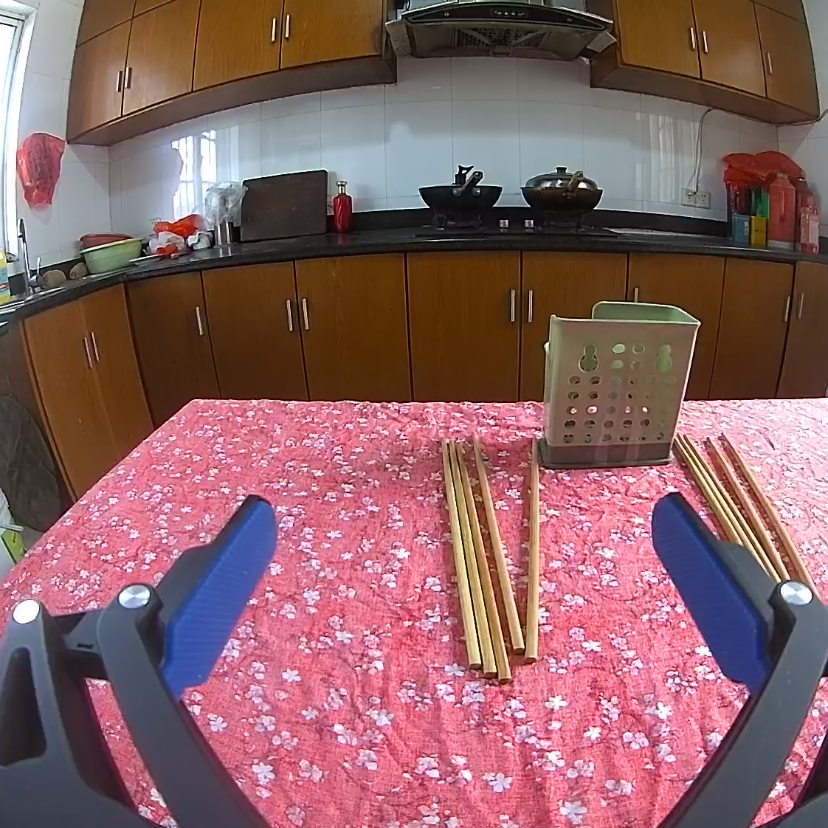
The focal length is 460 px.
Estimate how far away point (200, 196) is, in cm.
181.2
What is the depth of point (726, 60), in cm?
134.7
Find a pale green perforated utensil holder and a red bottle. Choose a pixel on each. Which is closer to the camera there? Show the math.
Pale green perforated utensil holder: pixel (617, 367), depth ≈ 37.0 cm
Red bottle: pixel (342, 204), depth ≈ 179.4 cm
Depths: 37.0 < 179.4
Answer: pale green perforated utensil holder
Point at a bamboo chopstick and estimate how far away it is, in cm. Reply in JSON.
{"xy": [486, 494], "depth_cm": 36.6}
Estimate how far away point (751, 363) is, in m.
1.603
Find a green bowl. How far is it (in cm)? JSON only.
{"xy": [108, 257], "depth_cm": 153.5}
